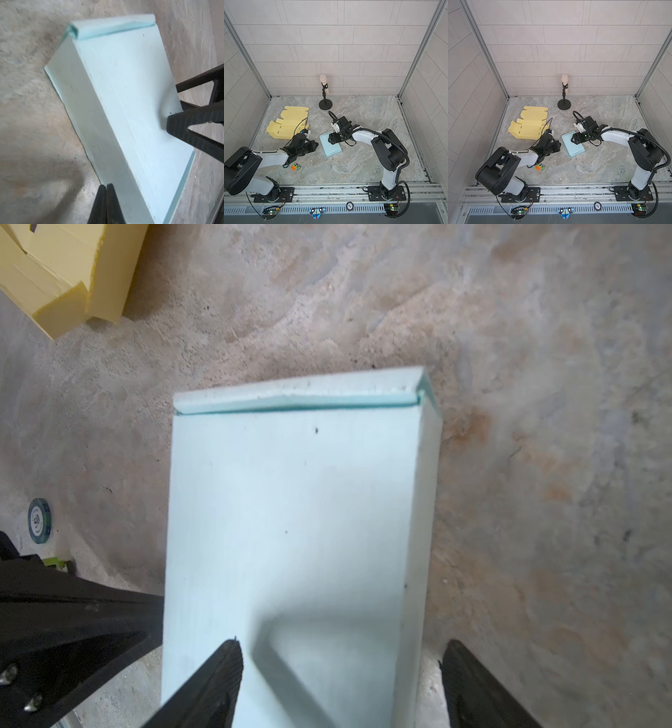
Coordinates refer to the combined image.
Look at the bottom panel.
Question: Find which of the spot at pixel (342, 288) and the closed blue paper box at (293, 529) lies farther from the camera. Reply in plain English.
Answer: The spot at pixel (342, 288) is deeper.

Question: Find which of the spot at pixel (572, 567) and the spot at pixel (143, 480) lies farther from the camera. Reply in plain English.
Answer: The spot at pixel (143, 480) is deeper.

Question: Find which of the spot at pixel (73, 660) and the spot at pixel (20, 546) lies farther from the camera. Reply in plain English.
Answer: The spot at pixel (20, 546) is deeper.

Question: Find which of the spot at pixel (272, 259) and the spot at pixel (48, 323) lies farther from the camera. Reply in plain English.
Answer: The spot at pixel (48, 323) is deeper.

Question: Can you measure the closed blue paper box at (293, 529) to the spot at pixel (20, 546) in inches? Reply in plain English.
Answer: Around 14.6 inches, point to point.

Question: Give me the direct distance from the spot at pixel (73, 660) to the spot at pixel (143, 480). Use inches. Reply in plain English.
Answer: Estimated: 4.1 inches.

